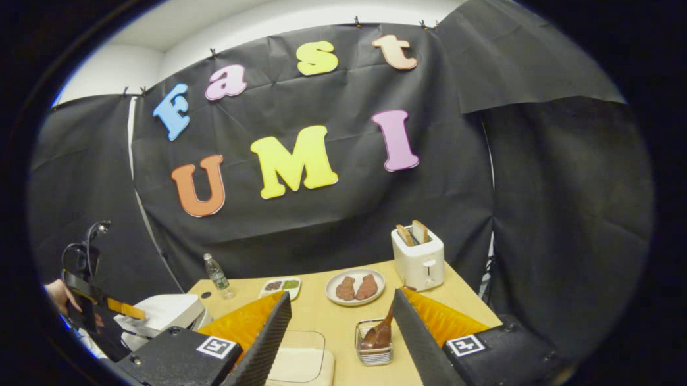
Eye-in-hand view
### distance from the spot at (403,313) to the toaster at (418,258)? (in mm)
467

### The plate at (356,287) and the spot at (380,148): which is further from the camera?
spot at (380,148)

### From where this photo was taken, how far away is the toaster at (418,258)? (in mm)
530

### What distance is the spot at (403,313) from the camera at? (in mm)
110

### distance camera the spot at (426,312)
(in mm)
98

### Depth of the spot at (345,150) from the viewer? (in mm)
916

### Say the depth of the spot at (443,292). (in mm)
513

